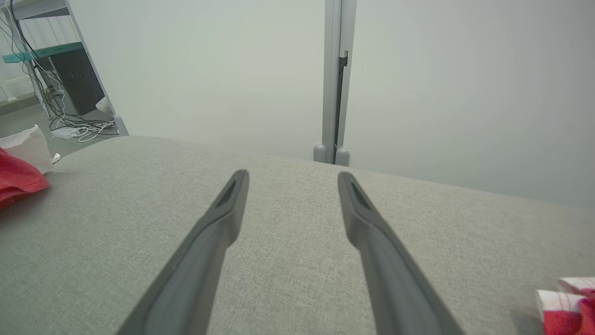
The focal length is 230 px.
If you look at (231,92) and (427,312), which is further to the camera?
(231,92)

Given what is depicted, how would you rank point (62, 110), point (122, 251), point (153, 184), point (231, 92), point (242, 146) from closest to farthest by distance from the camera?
point (122, 251) < point (153, 184) < point (231, 92) < point (242, 146) < point (62, 110)

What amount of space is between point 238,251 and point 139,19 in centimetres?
84.7

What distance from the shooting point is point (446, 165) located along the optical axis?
571 mm

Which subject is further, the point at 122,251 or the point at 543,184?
the point at 543,184

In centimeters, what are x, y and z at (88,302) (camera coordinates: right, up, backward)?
(-18.9, -12.5, -19.5)

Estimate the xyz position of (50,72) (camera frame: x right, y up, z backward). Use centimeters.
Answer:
(-170.5, 64.6, -147.9)

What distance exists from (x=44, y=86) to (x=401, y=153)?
2.400m

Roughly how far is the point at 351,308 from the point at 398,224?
115 millimetres

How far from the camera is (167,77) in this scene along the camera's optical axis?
30.76 inches

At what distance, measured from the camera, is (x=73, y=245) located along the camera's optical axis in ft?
0.816

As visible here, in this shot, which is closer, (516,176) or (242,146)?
(516,176)

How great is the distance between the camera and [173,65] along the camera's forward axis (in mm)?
743

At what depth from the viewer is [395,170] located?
63.6cm

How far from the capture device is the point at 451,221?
0.263 meters

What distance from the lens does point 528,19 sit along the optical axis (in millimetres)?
376

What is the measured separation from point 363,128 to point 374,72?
0.465ft

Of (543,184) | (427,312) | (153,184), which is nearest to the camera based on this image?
(427,312)

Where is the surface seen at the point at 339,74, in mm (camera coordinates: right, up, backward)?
(109, 232, -572)

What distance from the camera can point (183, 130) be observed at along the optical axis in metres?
0.895

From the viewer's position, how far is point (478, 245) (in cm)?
23.2

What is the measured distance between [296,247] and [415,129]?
1.542 feet

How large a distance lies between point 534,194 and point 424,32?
0.466m
